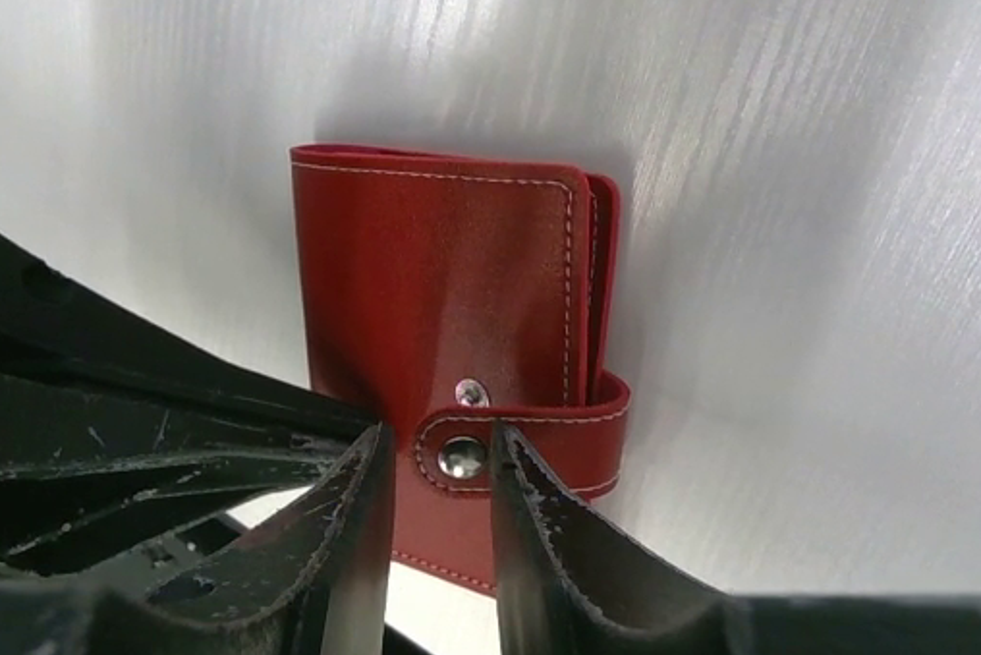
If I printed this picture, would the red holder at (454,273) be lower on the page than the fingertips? No.
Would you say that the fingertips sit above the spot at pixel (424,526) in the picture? Yes.
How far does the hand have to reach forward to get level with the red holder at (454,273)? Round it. Approx. 3 cm.
